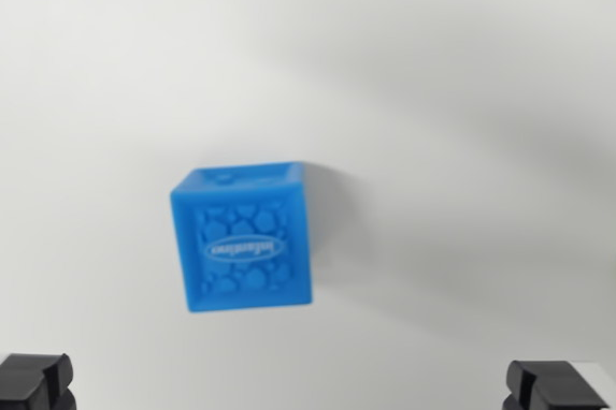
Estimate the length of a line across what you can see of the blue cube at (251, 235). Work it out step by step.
True size ≈ 5.3 cm
Edge pixels: (178, 241), (307, 232)
Size in pixels = √((307 − 178)² + (241 − 232)²) = 129 px
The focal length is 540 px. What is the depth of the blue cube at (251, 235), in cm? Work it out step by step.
Depth = focal length × true size / size in pixels = 540 × 5.3 / 129 = 22.2 cm
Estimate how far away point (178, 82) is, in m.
0.26
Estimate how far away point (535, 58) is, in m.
0.25
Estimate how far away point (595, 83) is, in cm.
25.7
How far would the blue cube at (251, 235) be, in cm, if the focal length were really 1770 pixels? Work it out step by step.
Depth = focal length × true size / size in pixels = 1770 × 5.3 / 129 = 72.7 cm
